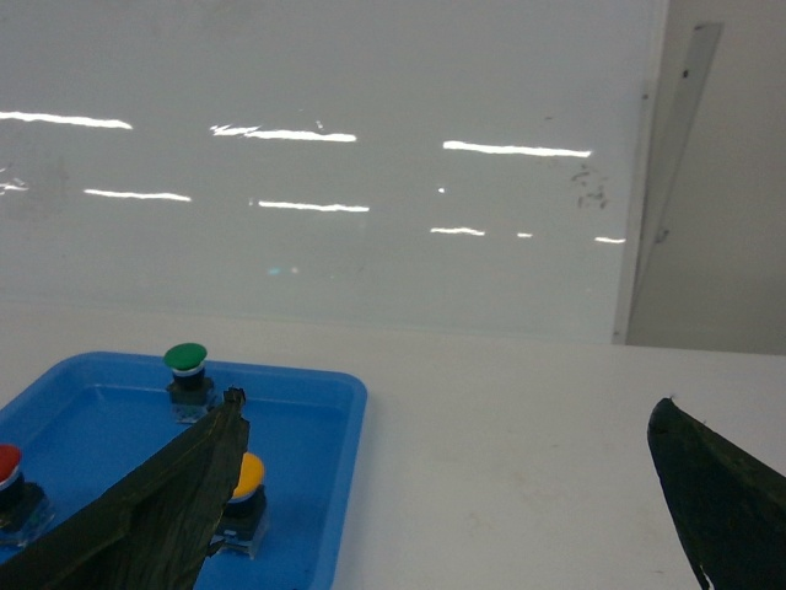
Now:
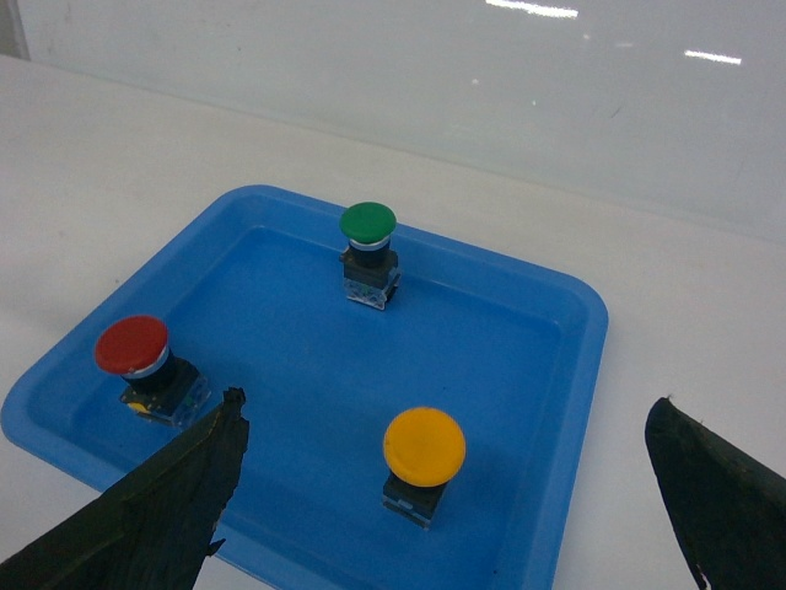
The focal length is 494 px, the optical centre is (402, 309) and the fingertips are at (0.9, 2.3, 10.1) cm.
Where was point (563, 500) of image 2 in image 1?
[342, 507]
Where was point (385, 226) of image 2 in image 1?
[199, 356]
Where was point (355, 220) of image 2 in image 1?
[175, 354]
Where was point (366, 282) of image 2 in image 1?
[190, 402]
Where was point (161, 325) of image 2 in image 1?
[14, 448]
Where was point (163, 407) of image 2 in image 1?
[12, 523]
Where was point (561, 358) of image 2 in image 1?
[342, 427]
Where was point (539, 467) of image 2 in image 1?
[328, 494]
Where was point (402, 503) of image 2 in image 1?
[228, 532]
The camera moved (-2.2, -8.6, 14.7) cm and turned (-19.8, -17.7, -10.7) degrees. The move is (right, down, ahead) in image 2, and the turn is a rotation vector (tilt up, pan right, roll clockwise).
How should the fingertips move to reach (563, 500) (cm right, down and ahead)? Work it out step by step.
In image 1: (342, 507)
Lens distortion: small
With the camera's turn undone = (342, 507) rotated by (19.8, 17.7, 10.7) degrees = (477, 327)
Disparity in y = 327 - 500 = -173 px
Pixels from centre = 327 - 309 = 18 px
Depth = (focal length * move down - pixels from centre * move ahead) / disparity = (494 * (-8.6) - 18 * 14.7) / (-173) = (-4248.4 - 264.6) / (-173) = -4513 / (-173) = 26.1 cm
Right of the camera = (x - centre x) * depth / focal length = (563 - 402) * 26.1 / 494 = 8.5 cm
Down from the camera = (y - centre y) * depth / focal length = (500 - 309) * 26.1 / 494 = 10.1 cm
Offset = (right, down, depth) - fingertips = (8.5, 10.1, 26.1) - (0.9, 2.3, 10.1) = (7.6, 7.8, 16.0) cm
Between the fingers? no
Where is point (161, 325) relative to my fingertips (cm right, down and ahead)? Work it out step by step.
In image 1: (14, 448)
Lens distortion: small
With the camera's turn undone = (14, 448) rotated by (19.8, 17.7, 10.7) degrees = (220, 217)
Disparity in y = 217 - 325 = -108 px
Pixels from centre = 217 - 309 = -92 px
Depth = (focal length * move down - pixels from centre * move ahead) / disparity = (494 * (-8.6) - (-92) * 14.7) / (-108) = (-4248.4 - (-1352.4)) / (-108) = -2896 / (-108) = 26.8 cm
Right of the camera = (x - centre x) * depth / focal length = (161 - 402) * 26.8 / 494 = -13.1 cm
Down from the camera = (y - centre y) * depth / focal length = (325 - 309) * 26.8 / 494 = 0.9 cm
Offset = (right, down, depth) - fingertips = (-13.1, 0.9, 26.8) - (0.9, 2.3, 10.1) = (-14.0, -1.4, 16.7) cm
Between the fingers? no
